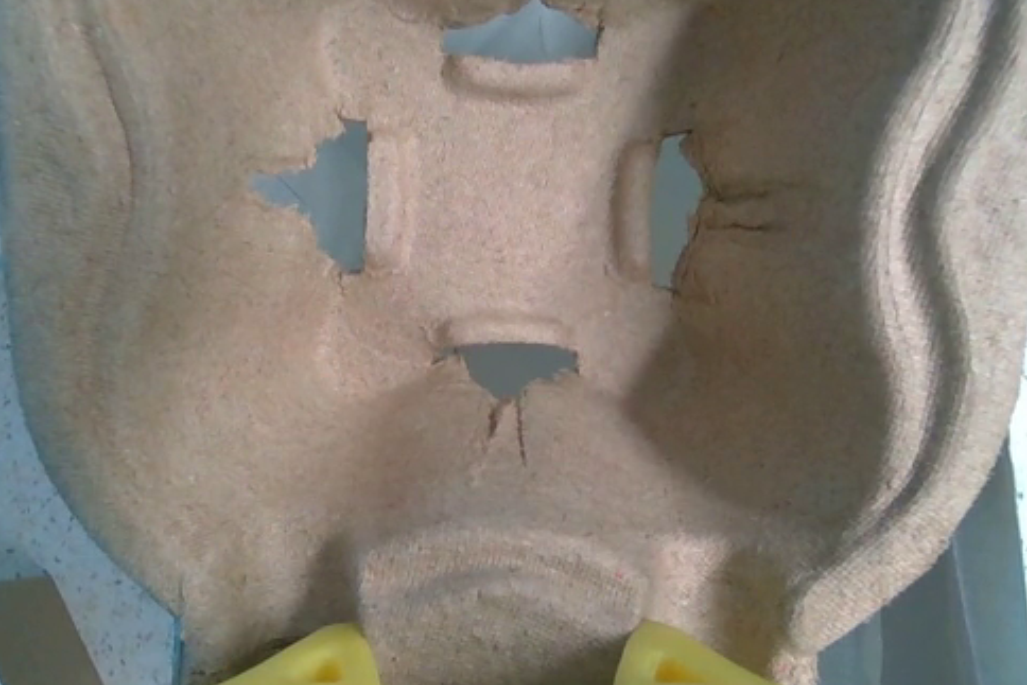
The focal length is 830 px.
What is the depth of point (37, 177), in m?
0.080
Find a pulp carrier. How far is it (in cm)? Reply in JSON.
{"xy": [508, 189], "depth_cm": 10.9}
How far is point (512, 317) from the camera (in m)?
0.112
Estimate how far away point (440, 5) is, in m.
0.098
